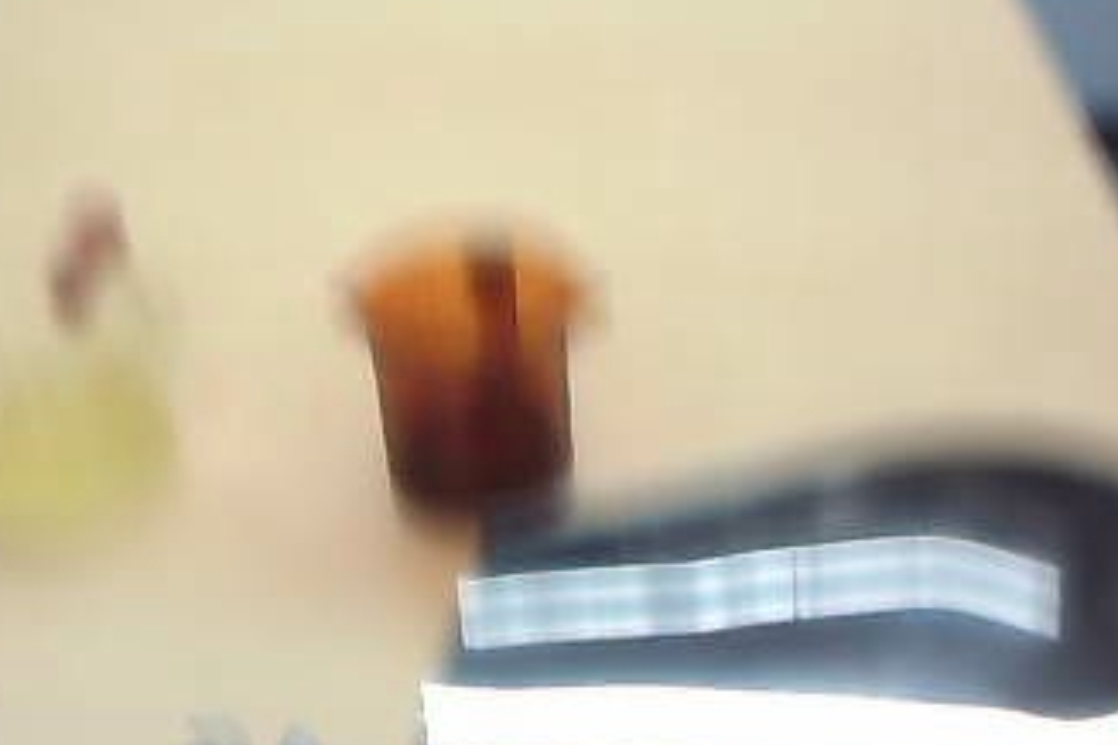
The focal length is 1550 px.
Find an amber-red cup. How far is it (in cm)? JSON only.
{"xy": [473, 360], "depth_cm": 41.6}
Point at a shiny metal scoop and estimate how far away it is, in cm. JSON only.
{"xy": [849, 685], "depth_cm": 35.1}
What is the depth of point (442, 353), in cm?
41.5
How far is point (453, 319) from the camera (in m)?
0.426
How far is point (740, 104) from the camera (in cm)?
66.3
